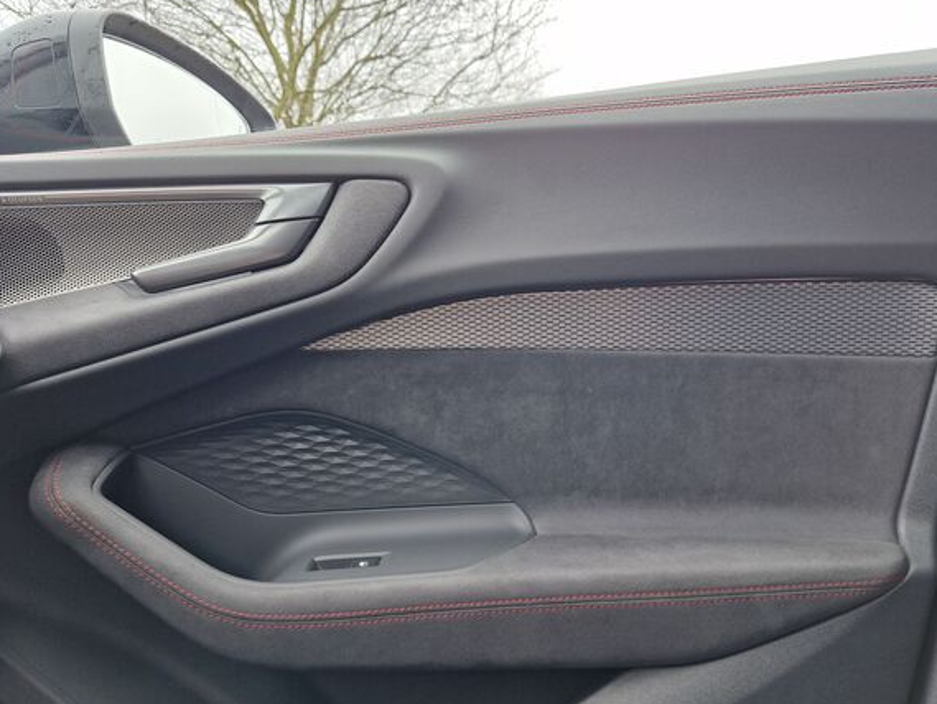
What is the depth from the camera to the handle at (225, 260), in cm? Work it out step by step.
Edges: (131, 278), (317, 227)
Actual span parallel to the image plane ≈ 16.1 cm
Span in the image = √((317 - 131)² + (278 - 227)²) = 193 px
Focal length ≈ 810 px
Distance from the camera = focal length × actual span / span in the image = 810 × 16.1 / 193 = 67.6 cm
